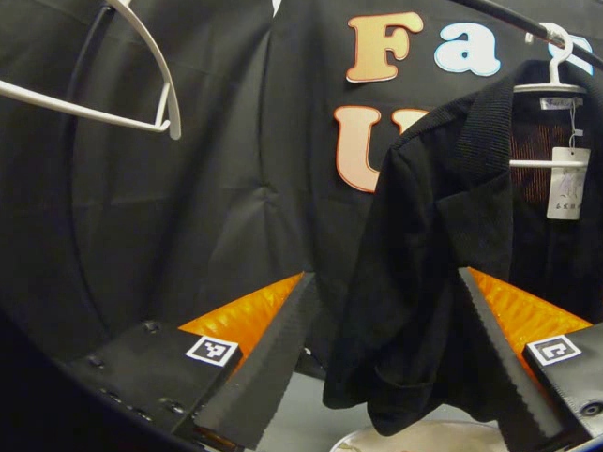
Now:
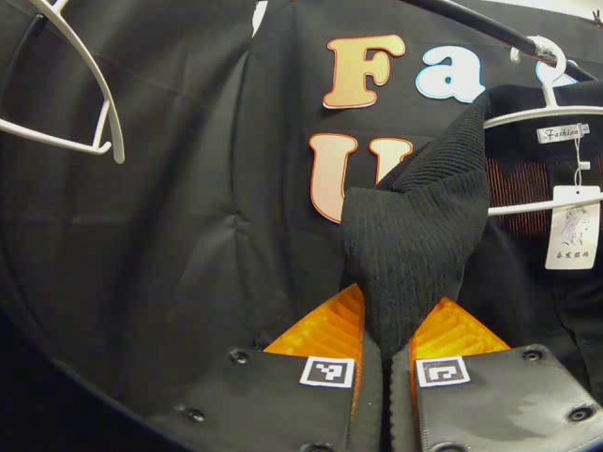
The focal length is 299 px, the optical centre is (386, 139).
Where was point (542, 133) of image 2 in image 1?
[544, 101]
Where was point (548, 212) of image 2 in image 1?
[548, 171]
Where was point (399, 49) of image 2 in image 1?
[418, 25]
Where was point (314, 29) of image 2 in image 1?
[334, 8]
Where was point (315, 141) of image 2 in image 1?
[340, 113]
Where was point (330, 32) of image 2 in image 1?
[350, 10]
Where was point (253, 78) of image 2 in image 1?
[277, 56]
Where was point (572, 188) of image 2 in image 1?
[567, 149]
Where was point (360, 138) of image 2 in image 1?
[383, 109]
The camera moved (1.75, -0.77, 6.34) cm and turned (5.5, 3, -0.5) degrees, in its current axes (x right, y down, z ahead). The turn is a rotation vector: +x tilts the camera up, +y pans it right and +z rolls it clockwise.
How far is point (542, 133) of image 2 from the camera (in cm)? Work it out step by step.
Same point in image 1: (544, 101)
Lens distortion: too large to triangulate
Depth by eye ≈ 25.4 cm
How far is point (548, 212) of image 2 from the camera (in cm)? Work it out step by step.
Same point in image 1: (548, 171)
Lens distortion: too large to triangulate
Depth by eye ≈ 23.7 cm
